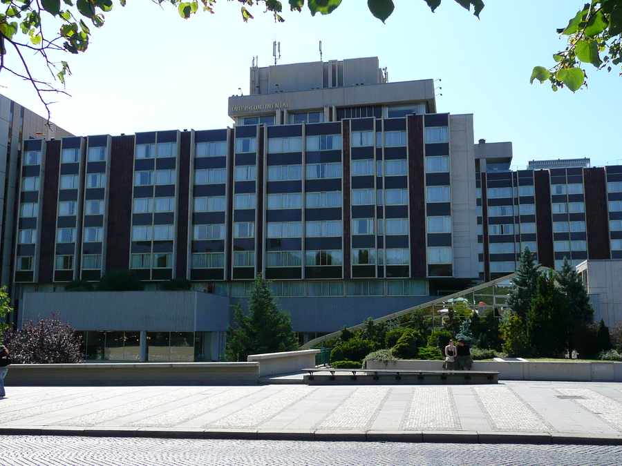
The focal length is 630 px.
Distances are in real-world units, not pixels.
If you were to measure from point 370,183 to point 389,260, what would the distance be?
7.26 meters

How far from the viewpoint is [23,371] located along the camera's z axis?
896 inches

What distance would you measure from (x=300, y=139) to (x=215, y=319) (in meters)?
18.6

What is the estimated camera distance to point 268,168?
59.9 m

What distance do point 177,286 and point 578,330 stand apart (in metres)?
34.0

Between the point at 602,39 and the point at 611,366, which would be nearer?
the point at 602,39

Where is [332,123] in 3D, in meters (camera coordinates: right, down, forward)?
(1.99, -10.31, 59.68)

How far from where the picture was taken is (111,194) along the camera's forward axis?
61.3 m

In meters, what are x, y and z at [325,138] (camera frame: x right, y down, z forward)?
(1.40, -8.91, 59.49)

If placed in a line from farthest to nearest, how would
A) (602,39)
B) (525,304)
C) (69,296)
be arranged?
(69,296) → (525,304) → (602,39)

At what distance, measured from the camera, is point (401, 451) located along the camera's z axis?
1029 cm

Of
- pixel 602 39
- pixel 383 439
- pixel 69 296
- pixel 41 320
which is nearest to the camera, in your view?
pixel 602 39

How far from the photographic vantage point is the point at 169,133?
61.1 m

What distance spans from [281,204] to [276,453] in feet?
162

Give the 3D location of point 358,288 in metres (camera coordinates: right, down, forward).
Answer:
(4.31, 5.03, 57.58)

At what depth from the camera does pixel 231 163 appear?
60482 millimetres

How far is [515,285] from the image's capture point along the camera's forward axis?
146ft

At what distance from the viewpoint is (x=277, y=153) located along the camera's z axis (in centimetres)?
5987

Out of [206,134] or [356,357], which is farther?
[206,134]

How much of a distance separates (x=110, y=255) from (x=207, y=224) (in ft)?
32.6

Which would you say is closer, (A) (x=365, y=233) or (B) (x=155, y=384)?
(B) (x=155, y=384)

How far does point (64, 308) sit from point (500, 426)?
47.4 metres

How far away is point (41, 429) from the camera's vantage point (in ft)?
40.8
